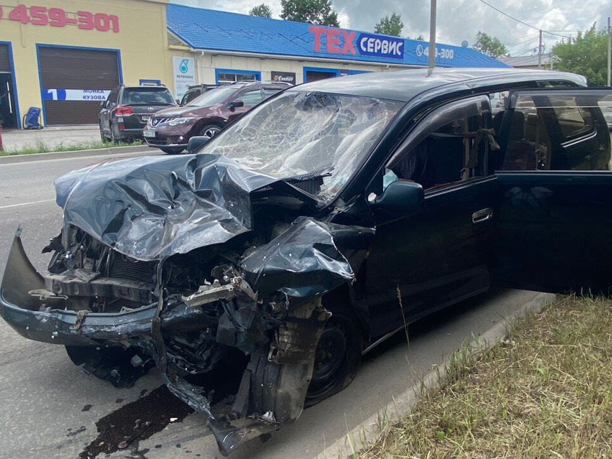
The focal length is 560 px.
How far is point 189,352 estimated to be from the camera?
2750mm

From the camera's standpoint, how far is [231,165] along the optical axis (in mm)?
3130

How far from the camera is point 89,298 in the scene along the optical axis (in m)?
3.17

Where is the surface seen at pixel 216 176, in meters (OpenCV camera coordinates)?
(-0.49, -0.29, 3.06)

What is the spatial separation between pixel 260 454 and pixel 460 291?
5.59ft

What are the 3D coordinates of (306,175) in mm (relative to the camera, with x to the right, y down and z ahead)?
(1, -312, 3241)

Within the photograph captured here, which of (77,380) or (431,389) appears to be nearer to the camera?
(431,389)

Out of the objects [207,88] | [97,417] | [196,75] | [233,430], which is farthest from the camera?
[196,75]

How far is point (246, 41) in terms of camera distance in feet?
94.7

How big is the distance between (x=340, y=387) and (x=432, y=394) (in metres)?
0.58

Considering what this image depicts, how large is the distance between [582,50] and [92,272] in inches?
2276

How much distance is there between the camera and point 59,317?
2879 mm

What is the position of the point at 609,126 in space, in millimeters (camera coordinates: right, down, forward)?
(2215, -749, 3962)

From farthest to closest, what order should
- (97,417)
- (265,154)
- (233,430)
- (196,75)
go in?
(196,75)
(265,154)
(97,417)
(233,430)

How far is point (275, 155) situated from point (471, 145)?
4.31ft

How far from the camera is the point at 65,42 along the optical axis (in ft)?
78.6

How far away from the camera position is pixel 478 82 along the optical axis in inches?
153

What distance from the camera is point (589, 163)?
3.93 metres

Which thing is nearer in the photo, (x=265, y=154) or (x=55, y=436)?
(x=55, y=436)

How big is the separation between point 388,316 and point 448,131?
127 centimetres

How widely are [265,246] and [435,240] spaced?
1.22 metres

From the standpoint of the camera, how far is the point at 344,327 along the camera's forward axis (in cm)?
307

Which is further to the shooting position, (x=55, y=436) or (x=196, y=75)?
(x=196, y=75)
